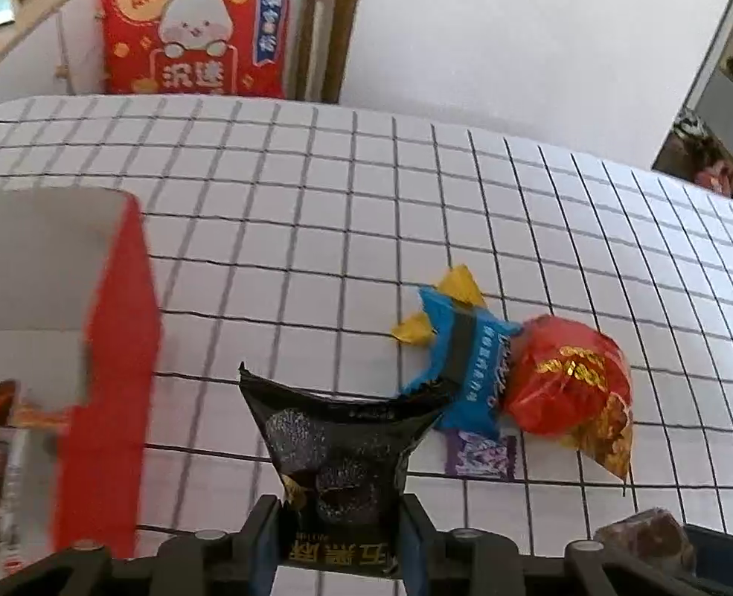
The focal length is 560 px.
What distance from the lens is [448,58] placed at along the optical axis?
1.10 m

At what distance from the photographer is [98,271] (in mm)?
285

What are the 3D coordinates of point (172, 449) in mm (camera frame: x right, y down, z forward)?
(-105, 80, 280)

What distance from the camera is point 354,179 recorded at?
45.9cm

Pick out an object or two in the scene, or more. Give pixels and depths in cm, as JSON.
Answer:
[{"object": "wooden chair", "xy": [333, 21], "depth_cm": 96.1}, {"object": "black snack packet", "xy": [340, 453], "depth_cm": 13.0}, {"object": "red rabbit cushion", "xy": [195, 29], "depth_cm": 87.4}, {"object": "yellow wrapper", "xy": [460, 284], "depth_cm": 33.3}, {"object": "checked tablecloth", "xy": [344, 215], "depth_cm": 42.8}, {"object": "open box", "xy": [117, 356], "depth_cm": 23.1}]

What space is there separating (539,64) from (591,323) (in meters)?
0.92

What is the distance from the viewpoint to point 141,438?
0.27 m

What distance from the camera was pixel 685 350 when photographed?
0.40 m

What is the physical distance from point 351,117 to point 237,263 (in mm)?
228

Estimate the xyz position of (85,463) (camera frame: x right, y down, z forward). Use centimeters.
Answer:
(-10.4, 5.9, 18.0)

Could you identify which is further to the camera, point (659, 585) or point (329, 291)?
point (329, 291)

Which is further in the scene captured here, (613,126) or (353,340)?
(613,126)

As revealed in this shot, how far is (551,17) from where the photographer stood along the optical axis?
40.39 inches

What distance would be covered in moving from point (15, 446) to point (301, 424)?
6.43 inches

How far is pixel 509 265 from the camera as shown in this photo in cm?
42.0

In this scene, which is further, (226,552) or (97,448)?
(97,448)

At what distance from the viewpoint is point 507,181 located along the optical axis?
498 millimetres

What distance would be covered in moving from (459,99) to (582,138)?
1.072 feet
